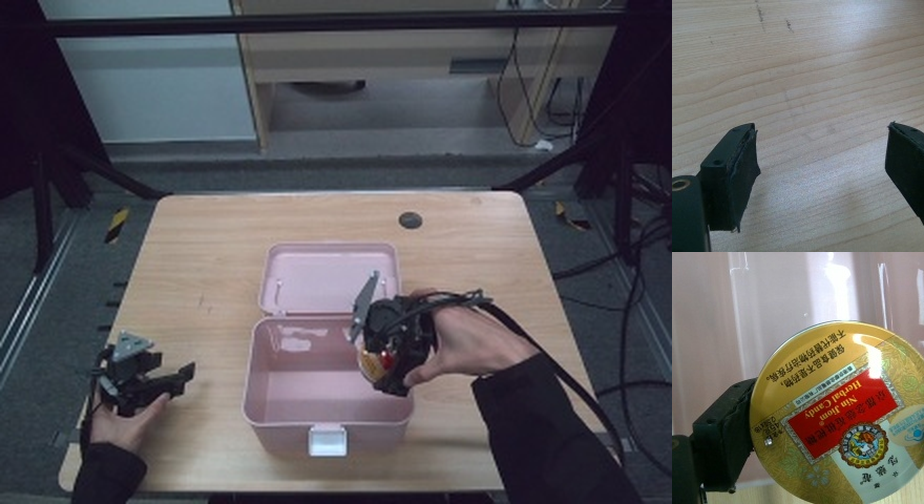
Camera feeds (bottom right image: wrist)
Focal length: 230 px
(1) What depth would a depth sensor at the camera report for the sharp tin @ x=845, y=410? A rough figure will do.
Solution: 7 centimeters
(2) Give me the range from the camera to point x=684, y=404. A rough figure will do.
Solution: 12 centimeters
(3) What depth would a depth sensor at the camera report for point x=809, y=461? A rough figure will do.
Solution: 8 centimeters
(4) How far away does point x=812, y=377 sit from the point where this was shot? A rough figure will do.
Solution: 7 centimeters
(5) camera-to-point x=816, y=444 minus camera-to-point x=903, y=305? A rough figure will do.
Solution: -15 centimeters
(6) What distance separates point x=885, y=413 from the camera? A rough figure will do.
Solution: 7 centimeters
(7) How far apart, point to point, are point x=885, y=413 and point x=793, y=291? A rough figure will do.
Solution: 19 centimeters
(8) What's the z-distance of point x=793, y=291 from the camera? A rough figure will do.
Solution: 23 centimeters
